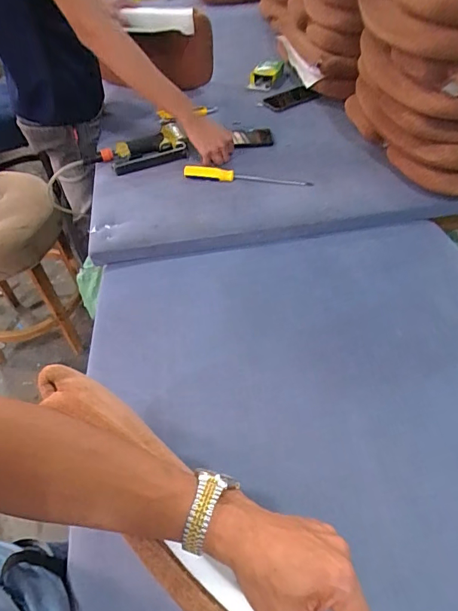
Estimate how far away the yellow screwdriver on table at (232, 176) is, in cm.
91.4
